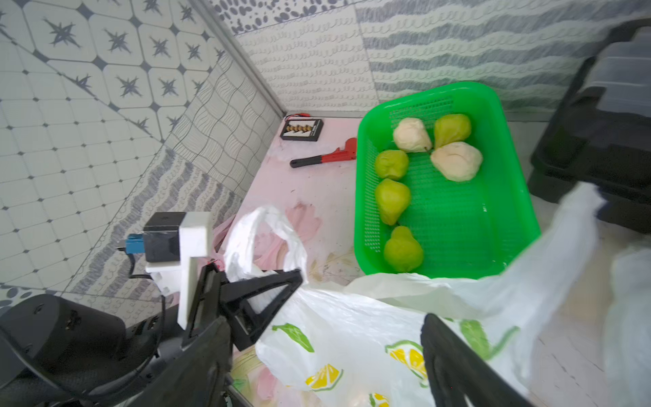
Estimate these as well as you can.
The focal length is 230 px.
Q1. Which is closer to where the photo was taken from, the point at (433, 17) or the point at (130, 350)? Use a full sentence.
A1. The point at (433, 17) and the point at (130, 350) differ in depth, and the closer of them is the point at (130, 350).

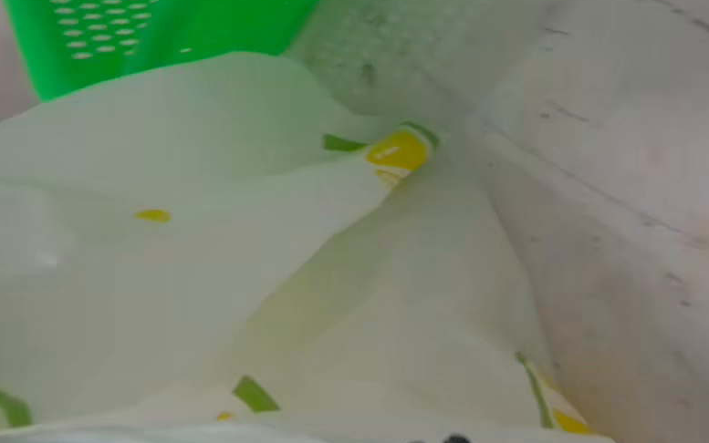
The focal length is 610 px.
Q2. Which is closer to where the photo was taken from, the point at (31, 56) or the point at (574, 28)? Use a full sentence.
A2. The point at (31, 56) and the point at (574, 28) differ in depth, and the closer of them is the point at (574, 28).

